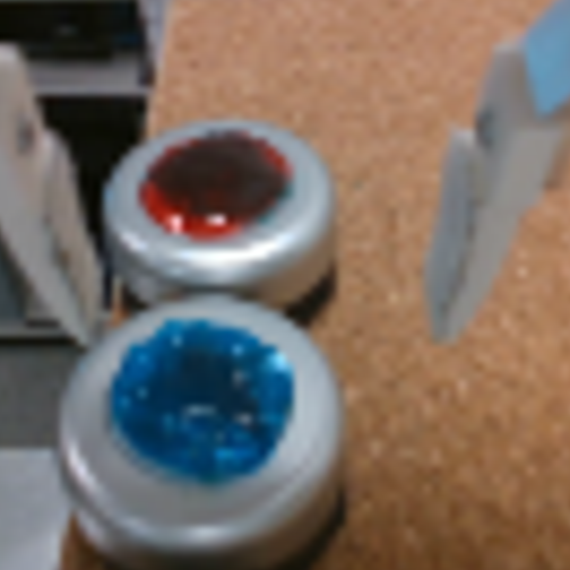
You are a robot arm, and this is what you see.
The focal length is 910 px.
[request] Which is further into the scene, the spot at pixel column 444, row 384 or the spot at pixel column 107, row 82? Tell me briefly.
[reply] Probably the spot at pixel column 107, row 82.
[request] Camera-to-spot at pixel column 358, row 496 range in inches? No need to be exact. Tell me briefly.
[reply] Its depth is about 9 inches.
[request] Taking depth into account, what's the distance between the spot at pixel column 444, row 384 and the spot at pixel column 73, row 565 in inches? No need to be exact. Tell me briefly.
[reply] About 4 inches, straight-line.
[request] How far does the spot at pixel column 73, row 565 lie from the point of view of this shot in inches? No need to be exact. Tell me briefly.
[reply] Depth: 9 inches.
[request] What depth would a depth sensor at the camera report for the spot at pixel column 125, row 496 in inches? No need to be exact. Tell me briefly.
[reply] Around 8 inches.
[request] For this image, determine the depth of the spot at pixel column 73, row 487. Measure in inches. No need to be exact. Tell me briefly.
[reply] Approximately 8 inches.
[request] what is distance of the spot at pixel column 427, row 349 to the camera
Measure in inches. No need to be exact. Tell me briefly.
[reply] Roughly 11 inches.
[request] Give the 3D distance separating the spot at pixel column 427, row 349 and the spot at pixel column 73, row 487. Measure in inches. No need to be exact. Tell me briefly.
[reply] The distance is about 4 inches.
